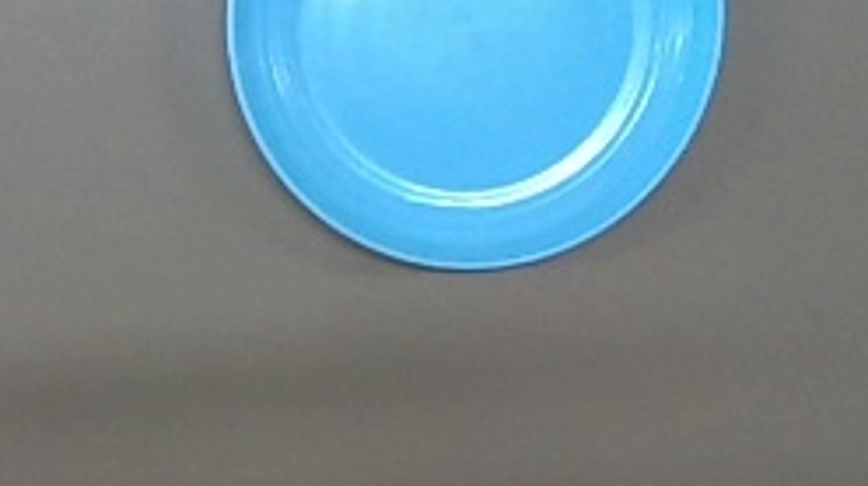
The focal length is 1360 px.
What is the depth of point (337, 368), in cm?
58.9
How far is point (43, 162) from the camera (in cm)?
57.6
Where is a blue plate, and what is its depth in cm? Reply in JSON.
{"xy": [474, 15], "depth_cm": 55.7}
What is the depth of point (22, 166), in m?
0.58
